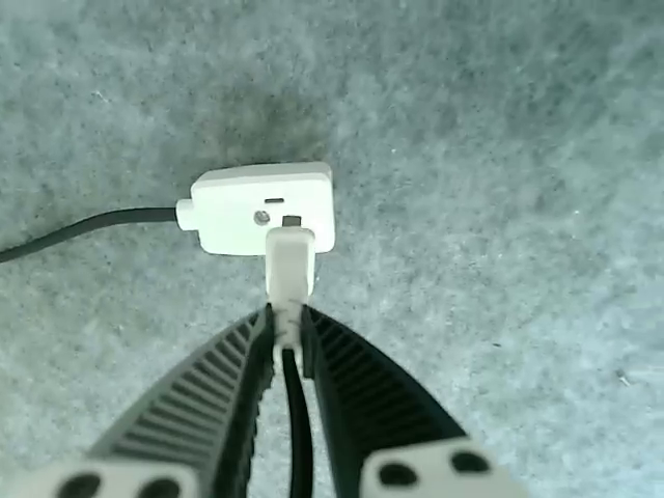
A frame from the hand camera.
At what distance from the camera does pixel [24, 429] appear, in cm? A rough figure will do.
The estimated depth of pixel [24, 429] from the camera is 21 centimetres.
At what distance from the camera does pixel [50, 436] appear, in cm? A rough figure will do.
The estimated depth of pixel [50, 436] from the camera is 21 centimetres.
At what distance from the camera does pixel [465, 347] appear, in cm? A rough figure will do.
The estimated depth of pixel [465, 347] from the camera is 20 centimetres.
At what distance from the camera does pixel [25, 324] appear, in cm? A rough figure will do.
The estimated depth of pixel [25, 324] from the camera is 18 centimetres.
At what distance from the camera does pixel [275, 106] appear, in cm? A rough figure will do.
The estimated depth of pixel [275, 106] from the camera is 15 centimetres.
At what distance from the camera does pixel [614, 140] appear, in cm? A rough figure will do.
The estimated depth of pixel [614, 140] from the camera is 16 centimetres.
